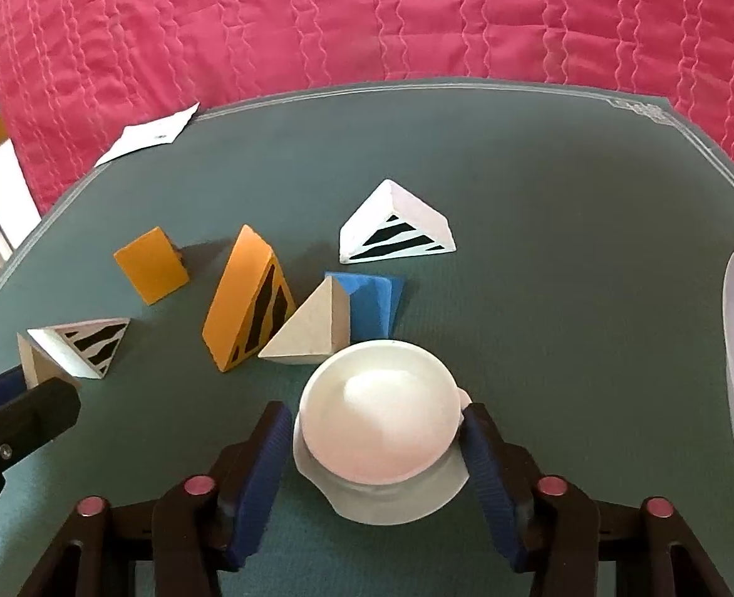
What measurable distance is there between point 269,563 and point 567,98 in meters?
0.470

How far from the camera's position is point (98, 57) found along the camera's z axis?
16.29 inches

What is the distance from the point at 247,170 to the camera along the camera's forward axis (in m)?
0.297

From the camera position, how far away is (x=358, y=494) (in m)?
0.108

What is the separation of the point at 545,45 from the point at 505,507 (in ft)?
1.596

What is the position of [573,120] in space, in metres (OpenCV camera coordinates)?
(0.195, -0.171, 0.303)

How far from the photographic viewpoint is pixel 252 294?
14.8 cm

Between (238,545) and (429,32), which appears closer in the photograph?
(238,545)

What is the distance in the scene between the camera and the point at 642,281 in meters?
0.161

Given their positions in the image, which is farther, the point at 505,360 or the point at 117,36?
the point at 117,36

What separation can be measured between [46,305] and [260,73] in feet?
1.259

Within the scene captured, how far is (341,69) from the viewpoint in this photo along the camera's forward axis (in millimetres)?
424

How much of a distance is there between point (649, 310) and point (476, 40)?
38.3cm

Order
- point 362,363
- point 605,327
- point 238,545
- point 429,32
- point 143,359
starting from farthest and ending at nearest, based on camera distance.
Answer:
point 429,32, point 143,359, point 605,327, point 362,363, point 238,545

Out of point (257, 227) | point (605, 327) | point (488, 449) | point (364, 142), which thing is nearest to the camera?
point (488, 449)

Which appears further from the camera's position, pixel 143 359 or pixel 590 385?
pixel 143 359

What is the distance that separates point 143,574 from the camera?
3.90 inches

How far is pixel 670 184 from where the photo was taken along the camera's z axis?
0.220 meters

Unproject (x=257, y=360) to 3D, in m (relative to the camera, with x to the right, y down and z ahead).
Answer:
(-0.047, 0.026, 0.162)

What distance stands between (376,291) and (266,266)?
46mm

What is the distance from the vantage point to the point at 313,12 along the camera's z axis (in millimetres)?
375

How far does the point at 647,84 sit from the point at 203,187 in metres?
0.531

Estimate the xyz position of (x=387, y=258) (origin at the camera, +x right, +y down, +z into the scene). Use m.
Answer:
(0.010, -0.020, 0.193)
